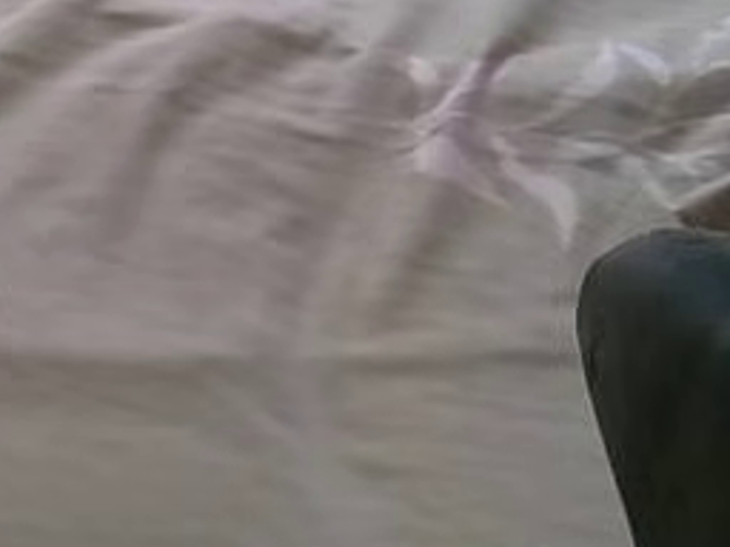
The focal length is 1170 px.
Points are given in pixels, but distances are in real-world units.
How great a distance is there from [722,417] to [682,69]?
384 millimetres

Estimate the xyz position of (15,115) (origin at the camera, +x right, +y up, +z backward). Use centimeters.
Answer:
(-12.5, 5.6, -39.0)

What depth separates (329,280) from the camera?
37.2 centimetres

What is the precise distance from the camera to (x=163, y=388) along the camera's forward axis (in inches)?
13.46

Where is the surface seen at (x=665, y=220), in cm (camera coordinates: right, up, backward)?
(10.0, 1.8, -40.6)

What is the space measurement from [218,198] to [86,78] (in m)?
0.072

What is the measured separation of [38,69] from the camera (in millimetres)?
403

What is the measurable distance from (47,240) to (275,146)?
0.087 m

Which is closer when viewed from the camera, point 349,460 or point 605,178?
point 349,460

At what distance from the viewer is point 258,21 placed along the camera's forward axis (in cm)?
43.1

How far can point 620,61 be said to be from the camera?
443 millimetres

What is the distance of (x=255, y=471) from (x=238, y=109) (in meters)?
0.138

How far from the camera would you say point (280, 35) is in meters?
0.429

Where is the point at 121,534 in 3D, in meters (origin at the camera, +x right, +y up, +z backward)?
(-0.069, -0.073, -0.316)

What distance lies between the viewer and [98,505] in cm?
31.8

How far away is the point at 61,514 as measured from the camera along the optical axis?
31.6cm

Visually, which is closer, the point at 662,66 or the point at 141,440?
the point at 141,440

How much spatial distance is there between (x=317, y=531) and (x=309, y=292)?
80 mm

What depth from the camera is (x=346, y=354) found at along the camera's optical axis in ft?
1.175

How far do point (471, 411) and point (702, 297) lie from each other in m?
0.268
